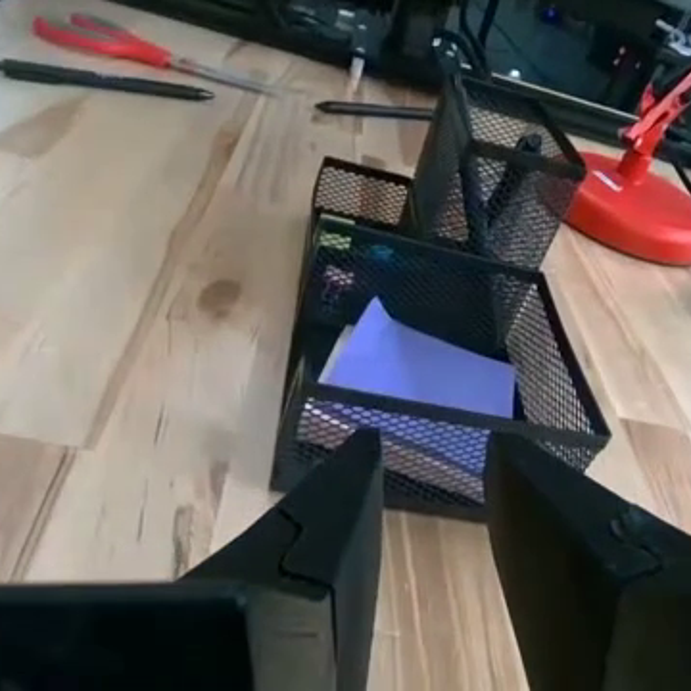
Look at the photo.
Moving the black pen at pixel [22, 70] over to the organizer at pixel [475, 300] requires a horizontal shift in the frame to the right.
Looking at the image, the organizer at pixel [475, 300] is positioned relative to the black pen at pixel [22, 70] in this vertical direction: down.
